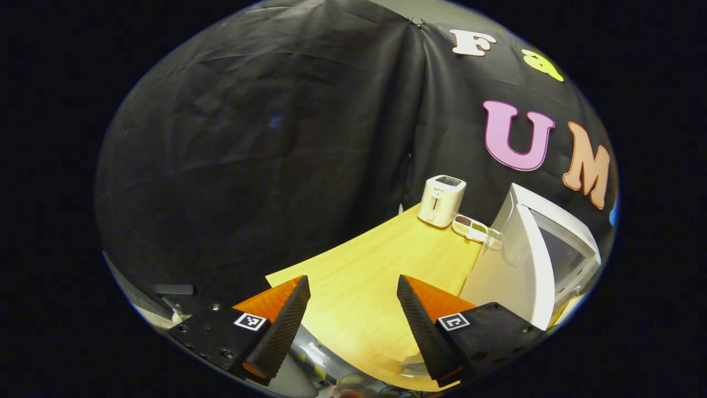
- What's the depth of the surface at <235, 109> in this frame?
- Approximately 31.4 centimeters
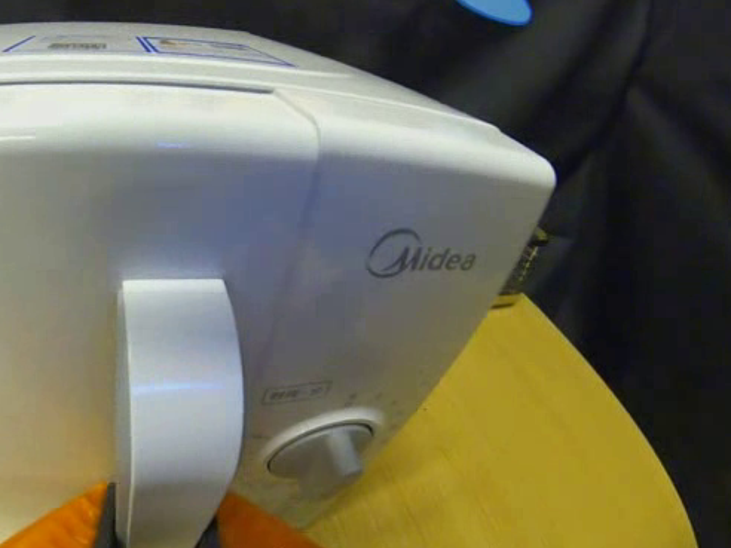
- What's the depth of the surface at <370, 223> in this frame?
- Approximately 9.9 centimeters
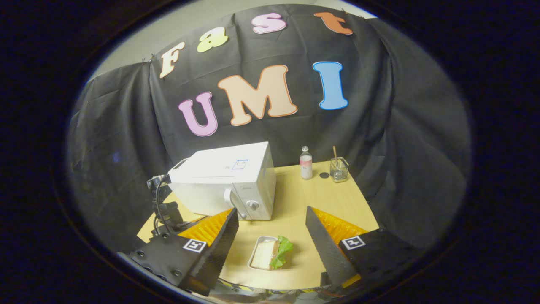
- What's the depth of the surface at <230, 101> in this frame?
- Approximately 64.6 centimeters
